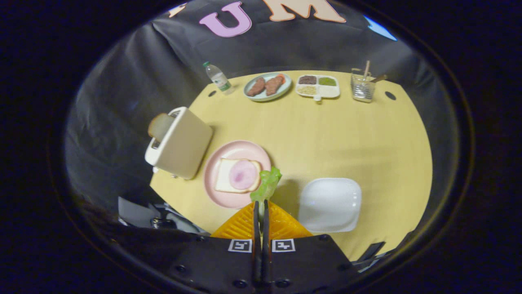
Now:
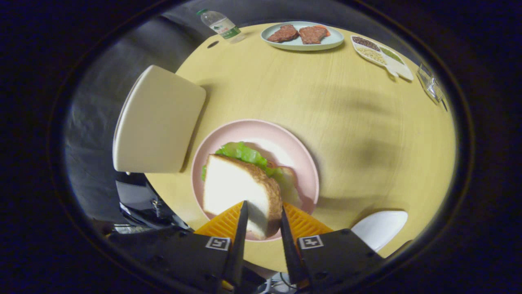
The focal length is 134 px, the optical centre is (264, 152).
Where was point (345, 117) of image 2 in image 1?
[286, 134]
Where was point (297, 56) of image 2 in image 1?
[262, 105]
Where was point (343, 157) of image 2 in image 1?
[286, 153]
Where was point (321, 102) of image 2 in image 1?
[273, 129]
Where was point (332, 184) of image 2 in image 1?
[283, 167]
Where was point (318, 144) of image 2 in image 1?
[272, 149]
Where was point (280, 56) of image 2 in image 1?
[254, 106]
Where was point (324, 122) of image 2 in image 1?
[275, 138]
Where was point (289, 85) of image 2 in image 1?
[258, 123]
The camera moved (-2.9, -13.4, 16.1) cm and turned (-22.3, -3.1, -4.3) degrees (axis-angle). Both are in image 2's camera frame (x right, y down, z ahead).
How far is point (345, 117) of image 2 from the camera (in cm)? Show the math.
Same point in image 1: (286, 134)
Lens distortion: too large to triangulate
Depth ≈ 16.6 cm
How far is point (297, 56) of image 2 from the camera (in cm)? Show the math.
Same point in image 1: (262, 105)
Lens distortion: too large to triangulate
Depth ≈ 20.0 cm
